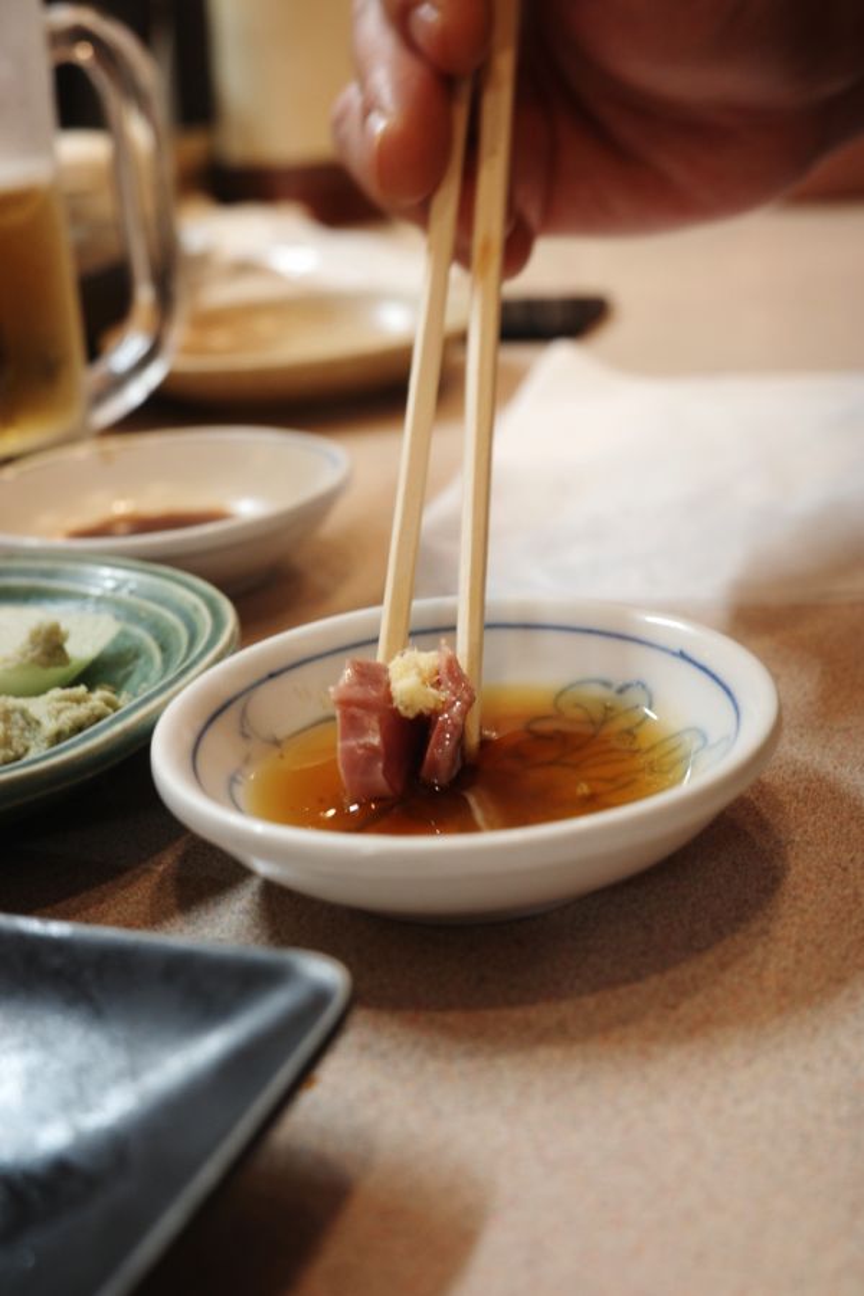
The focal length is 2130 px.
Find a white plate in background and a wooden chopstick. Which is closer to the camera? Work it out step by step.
White plate in background: pixel (298, 346), depth: about 71.2 cm
Wooden chopstick: pixel (421, 393), depth: about 39.3 cm
Comparison: 39.3 < 71.2
Closer: wooden chopstick
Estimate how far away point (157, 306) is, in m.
0.645
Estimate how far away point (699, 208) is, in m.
0.623
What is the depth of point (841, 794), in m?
0.364
